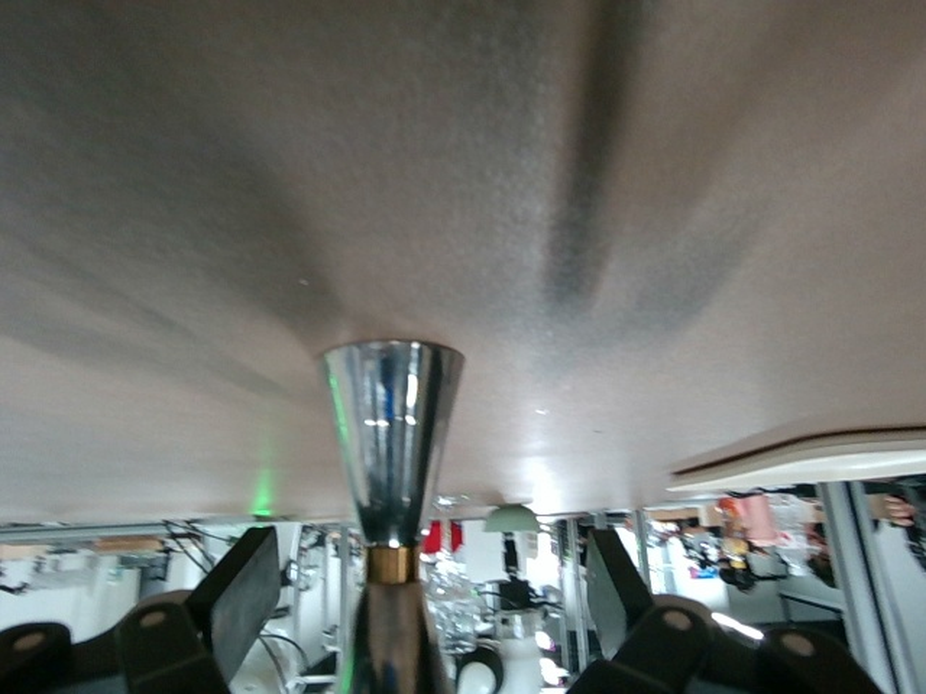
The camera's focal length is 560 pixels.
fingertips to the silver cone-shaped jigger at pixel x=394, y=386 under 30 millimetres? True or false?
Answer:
False
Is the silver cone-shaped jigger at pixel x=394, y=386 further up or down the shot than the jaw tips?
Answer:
Up
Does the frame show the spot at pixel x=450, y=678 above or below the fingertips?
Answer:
Below
